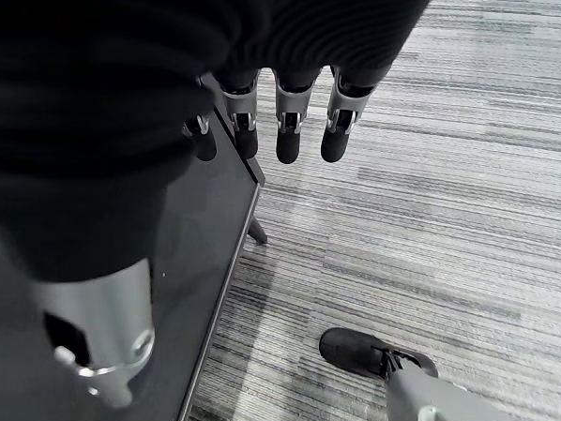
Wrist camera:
proximity winner pixel (354, 107) vs pixel (396, 289) = pixel (354, 107)
deeper object, pixel (385, 143) vs pixel (349, 380) = pixel (385, 143)
camera range to pixel (134, 409) (m) = 0.23
closer one (pixel (336, 47), pixel (270, 219)) = pixel (336, 47)
pixel (336, 47) / pixel (396, 289) distance (m) = 0.54
